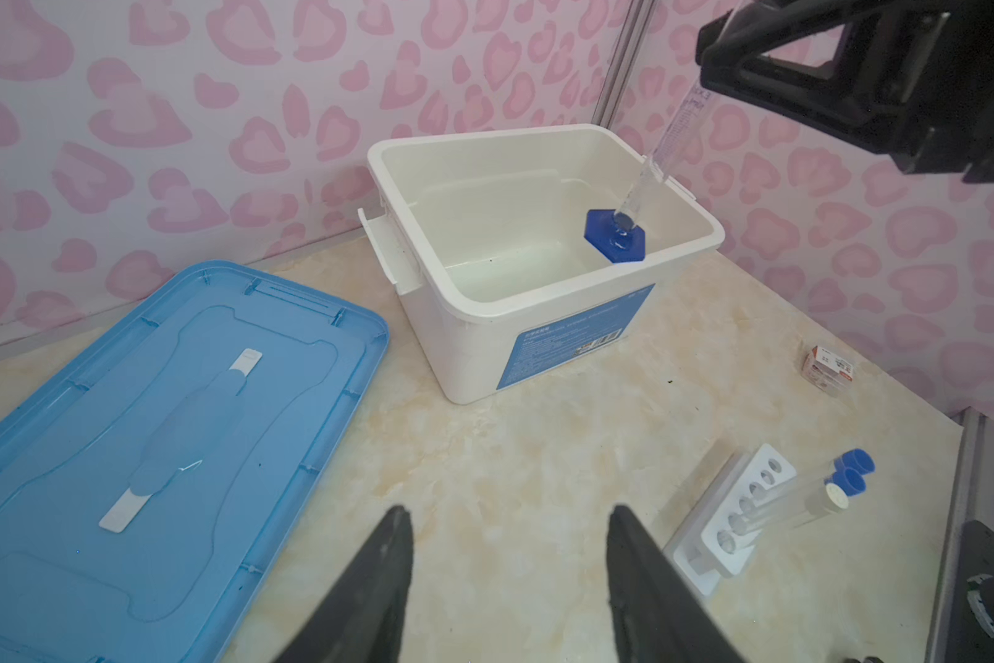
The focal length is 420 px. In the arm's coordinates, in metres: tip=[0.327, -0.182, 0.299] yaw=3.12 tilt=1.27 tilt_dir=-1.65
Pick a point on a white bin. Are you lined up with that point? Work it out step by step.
White bin: pixel (515, 298)
Going straight down, the gripper lands: below the image
Error right in the image ≈ 0.034 m
Error up in the image ≈ 0.191 m
Image right, in the arm's axes = (cos(yaw), sin(yaw)) = (cos(3.12), sin(3.12)) = (-1.000, 0.022)
Image up, in the arm's axes = (-sin(yaw), cos(yaw)) = (-0.022, -1.000)
Move = error right × image right + error up × image up = 0.034 × (-1.000, 0.022) + 0.191 × (-0.022, -1.000) = (-0.038, -0.190) m
Goal = tip + move = (0.327, -0.182) + (-0.038, -0.190) = (0.289, -0.372) m
Distance to move = √((-0.038)² + (-0.190)²) = 0.194 m
Lined up (within 0.02 m)? 0.194 ≥ 0.02, so no
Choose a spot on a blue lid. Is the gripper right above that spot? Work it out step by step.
Blue lid: pixel (58, 579)
Going straight down, the gripper lands: below the image
Error right in the image ≈ -0.255 m
Error up in the image ≈ 0.047 m
Image right, in the arm's axes = (cos(yaw), sin(yaw)) = (cos(3.12), sin(3.12)) = (-1.000, 0.022)
Image up, in the arm's axes = (-sin(yaw), cos(yaw)) = (-0.022, -1.000)
Move = error right × image right + error up × image up = -0.255 × (-1.000, 0.022) + 0.047 × (-0.022, -1.000) = (0.254, -0.053) m
Goal = tip + move = (0.327, -0.182) + (0.254, -0.053) = (0.581, -0.235) m
Distance to move = √(0.254² + (-0.053)²) = 0.259 m
Lined up (within 0.02 m)? 0.259 ≥ 0.02, so no
